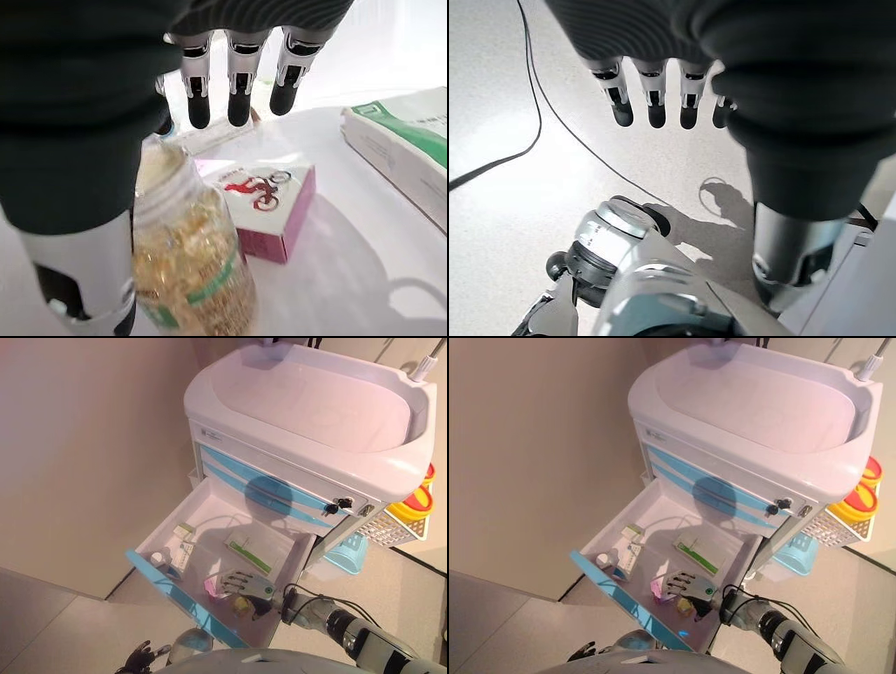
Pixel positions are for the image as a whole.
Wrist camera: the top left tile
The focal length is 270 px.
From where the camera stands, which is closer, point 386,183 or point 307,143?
point 386,183

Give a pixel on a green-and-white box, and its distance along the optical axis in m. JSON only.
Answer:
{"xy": [437, 165], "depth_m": 0.145}

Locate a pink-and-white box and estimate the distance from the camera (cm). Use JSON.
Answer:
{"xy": [268, 206], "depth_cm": 16.4}

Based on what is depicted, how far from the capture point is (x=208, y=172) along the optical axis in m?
0.22

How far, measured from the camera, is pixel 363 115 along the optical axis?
22.2 centimetres

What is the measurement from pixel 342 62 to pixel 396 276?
35.7 centimetres

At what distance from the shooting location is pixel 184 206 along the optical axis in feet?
0.33

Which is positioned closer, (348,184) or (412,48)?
(348,184)

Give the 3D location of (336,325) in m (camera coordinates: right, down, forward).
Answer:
(0.051, 0.072, 0.119)

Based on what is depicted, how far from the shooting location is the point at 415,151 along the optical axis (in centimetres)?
16.1

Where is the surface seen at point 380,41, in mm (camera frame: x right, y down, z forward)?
(224, -180, 393)

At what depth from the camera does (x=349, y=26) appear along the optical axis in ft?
1.27

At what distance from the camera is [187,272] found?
101 mm

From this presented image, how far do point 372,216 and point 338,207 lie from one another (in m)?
0.02

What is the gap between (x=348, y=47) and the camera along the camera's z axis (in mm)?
399

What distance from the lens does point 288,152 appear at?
26.3 cm

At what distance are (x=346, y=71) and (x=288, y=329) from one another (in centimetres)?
39.0

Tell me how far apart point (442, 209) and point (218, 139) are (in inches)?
8.90

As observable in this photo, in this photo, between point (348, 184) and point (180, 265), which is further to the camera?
point (348, 184)
